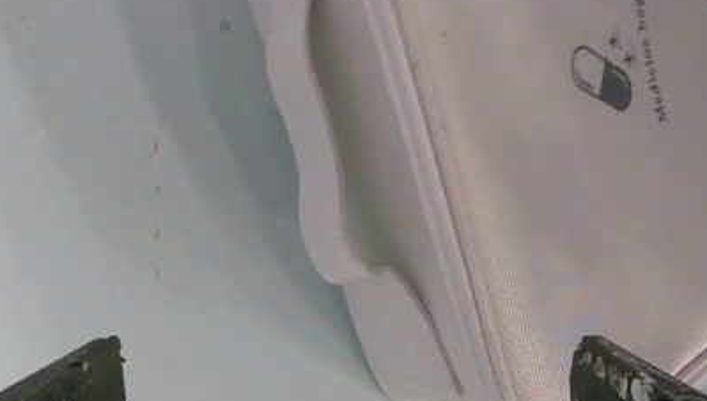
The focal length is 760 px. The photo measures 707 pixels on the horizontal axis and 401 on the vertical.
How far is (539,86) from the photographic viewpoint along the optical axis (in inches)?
10.85

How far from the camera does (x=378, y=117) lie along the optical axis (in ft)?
0.83

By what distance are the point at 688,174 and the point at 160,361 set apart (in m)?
0.23

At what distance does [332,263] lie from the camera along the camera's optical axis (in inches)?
10.98

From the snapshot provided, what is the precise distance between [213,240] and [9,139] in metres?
0.08

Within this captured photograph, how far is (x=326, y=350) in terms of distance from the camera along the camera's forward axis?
0.31m

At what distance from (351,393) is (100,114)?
15.0 cm

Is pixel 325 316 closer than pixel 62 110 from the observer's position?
No

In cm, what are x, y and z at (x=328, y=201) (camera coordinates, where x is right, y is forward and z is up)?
(-0.9, 27.0, -0.1)

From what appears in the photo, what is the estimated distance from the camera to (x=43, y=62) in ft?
0.86

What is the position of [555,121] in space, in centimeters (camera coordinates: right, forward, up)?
(7.3, 27.8, 2.8)

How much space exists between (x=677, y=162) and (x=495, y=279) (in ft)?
0.40

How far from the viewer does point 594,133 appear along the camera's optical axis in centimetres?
28.9

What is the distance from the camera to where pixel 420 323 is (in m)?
0.27

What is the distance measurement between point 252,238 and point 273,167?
0.100 ft

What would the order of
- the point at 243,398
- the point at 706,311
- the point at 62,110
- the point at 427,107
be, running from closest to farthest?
the point at 427,107
the point at 62,110
the point at 243,398
the point at 706,311

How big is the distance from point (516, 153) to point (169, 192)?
126 mm

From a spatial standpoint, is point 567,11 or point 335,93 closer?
point 335,93

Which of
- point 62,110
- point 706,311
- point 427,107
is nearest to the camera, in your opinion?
point 427,107

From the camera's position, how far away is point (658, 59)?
1.052 feet

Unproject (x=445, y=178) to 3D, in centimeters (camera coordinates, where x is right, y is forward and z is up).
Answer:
(2.9, 24.4, 0.7)

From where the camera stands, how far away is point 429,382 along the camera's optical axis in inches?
11.06

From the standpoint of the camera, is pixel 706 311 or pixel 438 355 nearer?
pixel 438 355
